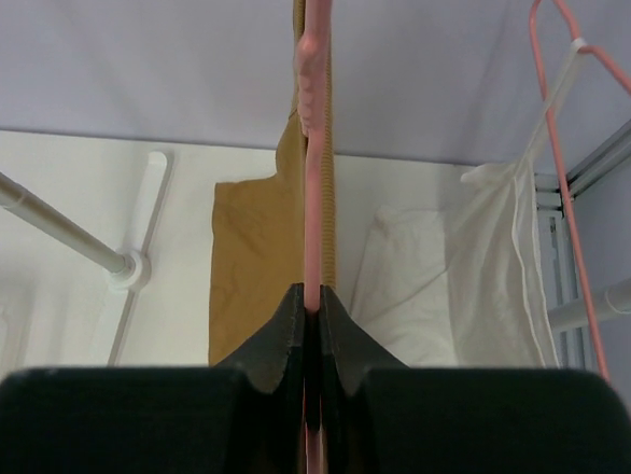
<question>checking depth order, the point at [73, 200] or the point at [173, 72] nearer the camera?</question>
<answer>The point at [173, 72] is nearer the lens.</answer>
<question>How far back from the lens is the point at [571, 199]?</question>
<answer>The point at [571, 199] sits about 65.1 cm away.</answer>
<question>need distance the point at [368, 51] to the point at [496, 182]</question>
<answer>Approximately 19.4 cm.</answer>
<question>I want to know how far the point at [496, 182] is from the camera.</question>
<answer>It's roughly 39.0 cm from the lens.</answer>
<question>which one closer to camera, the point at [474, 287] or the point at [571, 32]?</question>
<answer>The point at [571, 32], it seems.</answer>
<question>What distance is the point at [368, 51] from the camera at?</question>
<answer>Close to 44.8 cm.</answer>
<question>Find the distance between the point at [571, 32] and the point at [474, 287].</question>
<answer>approx 26.5 cm</answer>
